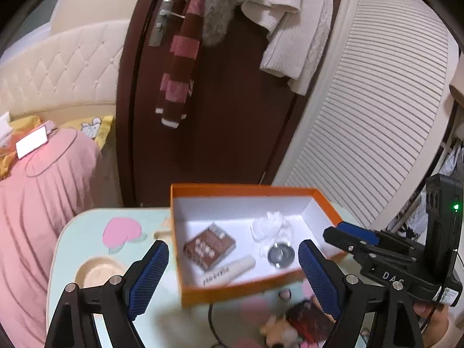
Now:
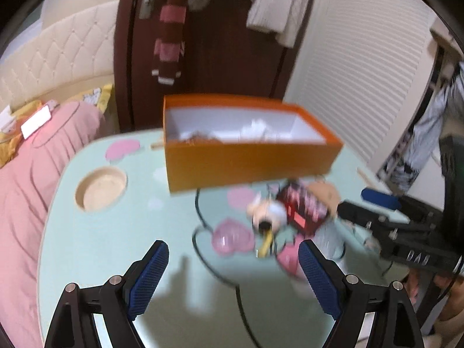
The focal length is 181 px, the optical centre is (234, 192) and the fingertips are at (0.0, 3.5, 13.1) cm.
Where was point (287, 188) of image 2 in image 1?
[299, 309]
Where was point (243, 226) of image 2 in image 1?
[257, 346]
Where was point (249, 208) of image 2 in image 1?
[262, 329]
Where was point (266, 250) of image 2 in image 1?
out of view
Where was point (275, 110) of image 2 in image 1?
[290, 196]
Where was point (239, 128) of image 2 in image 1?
[253, 219]
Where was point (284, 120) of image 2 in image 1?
[298, 204]
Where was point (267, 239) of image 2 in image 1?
out of view
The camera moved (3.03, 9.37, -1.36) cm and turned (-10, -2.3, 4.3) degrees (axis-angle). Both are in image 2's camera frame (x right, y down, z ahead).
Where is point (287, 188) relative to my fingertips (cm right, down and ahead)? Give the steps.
In image 1: (299, 309)
Lens distortion: too large to triangulate
Estimated depth ≈ 17.6 cm
Right of the camera = (x - centre x) · depth / focal length = (287 - 234) · 17.6 / 181 = 5.2 cm
Down from the camera = (y - centre y) · depth / focal length = (188 - 192) · 17.6 / 181 = -0.4 cm
Offset = (right, down, depth) - fingertips = (5.2, -0.4, 17.6) - (0.0, 3.5, 13.1) = (5.2, -3.9, 4.5) cm
If I closed now, would that point be between the fingertips? no
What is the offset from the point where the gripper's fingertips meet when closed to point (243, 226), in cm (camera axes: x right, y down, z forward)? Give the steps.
In image 1: (257, 346)
Lens distortion: too large to triangulate
Estimated depth ≈ 16.5 cm
Right of the camera = (x - centre x) · depth / focal length = (243 - 234) · 16.5 / 181 = 0.8 cm
Down from the camera = (y - centre y) · depth / focal length = (226 - 192) · 16.5 / 181 = 3.1 cm
Offset = (right, down, depth) - fingertips = (0.8, 3.1, 16.5) - (0.0, 3.5, 13.1) = (0.8, -0.4, 3.4) cm
If I closed now, would that point be between the fingertips? no
